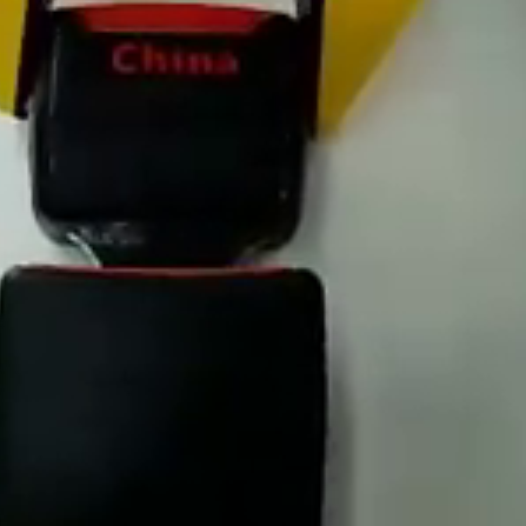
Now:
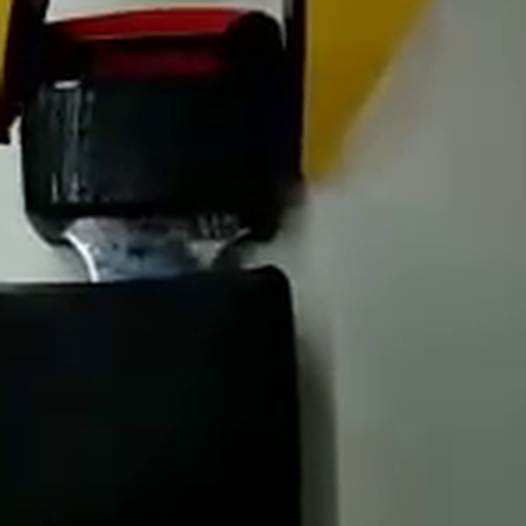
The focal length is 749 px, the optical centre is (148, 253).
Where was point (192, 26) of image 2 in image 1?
moved
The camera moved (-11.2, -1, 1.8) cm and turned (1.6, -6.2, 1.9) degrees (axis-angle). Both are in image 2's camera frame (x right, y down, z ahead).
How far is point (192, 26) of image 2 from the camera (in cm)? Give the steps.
Match in image 1: it moved, so can't triangulate
Estimated depth ≈ 13.6 cm
